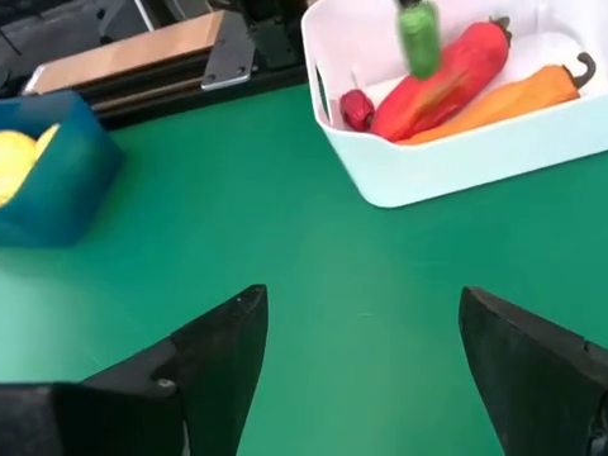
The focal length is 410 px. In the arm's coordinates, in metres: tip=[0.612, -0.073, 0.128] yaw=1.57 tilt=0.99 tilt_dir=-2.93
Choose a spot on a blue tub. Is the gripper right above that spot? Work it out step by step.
Blue tub: pixel (42, 190)
Where the gripper would land: (426, 404)
Offset right in the picture ~ -0.263 m
Offset up in the picture ~ 0.158 m
Picture right, in the arm's axes = (cos(yaw), sin(yaw)) = (cos(1.57), sin(1.57)) = (0.001, 1.000)
Picture up, in the arm's axes = (-sin(yaw), cos(yaw)) = (-1.000, 0.001)
Move = offset right * picture right + offset up * picture up = -0.263 * (0.001, 1.000) + 0.158 * (-1.000, 0.001) = (-0.158, -0.263) m
Target = tip + move = (0.612, -0.073) + (-0.158, -0.263) = (0.454, -0.336) m
Distance to move = sqrt((-0.158)**2 + (-0.263)**2) = 0.307 m
Lined up (within 0.02 m)? 0.307 >= 0.02, so no
